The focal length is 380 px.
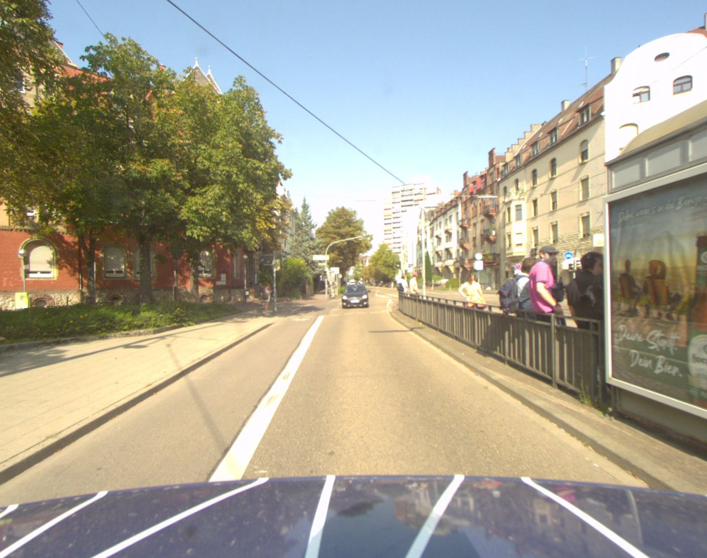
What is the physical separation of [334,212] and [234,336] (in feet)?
145

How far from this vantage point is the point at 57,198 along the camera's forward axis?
955cm

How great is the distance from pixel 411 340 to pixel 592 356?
6.80 m

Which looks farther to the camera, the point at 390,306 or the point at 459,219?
the point at 459,219

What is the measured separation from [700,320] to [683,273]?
377mm

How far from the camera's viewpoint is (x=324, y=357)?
8.84 metres

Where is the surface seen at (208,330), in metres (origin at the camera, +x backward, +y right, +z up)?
(-13.12, -5.22, -1.82)

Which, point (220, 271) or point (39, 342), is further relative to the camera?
point (220, 271)

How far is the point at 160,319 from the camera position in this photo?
11.2 metres

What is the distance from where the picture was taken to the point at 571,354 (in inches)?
180

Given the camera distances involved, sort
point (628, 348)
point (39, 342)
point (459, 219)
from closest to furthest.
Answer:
point (628, 348) → point (39, 342) → point (459, 219)

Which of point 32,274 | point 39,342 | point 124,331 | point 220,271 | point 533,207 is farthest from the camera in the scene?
point 533,207

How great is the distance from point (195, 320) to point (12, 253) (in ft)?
57.8

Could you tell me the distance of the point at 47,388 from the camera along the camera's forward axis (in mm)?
5737

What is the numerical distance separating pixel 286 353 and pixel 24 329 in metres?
6.13

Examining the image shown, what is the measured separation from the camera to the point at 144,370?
7.10 metres

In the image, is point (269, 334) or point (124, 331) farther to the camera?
point (269, 334)

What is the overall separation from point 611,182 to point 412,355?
5672mm

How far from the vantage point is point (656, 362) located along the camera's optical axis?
129 inches

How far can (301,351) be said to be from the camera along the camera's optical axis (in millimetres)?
9482

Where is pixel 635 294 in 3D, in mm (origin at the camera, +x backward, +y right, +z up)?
(-3501, 2457, -139)

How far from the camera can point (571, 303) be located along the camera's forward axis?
4466 millimetres

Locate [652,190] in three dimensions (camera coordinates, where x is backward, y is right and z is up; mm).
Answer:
(-3333, 2463, 725)
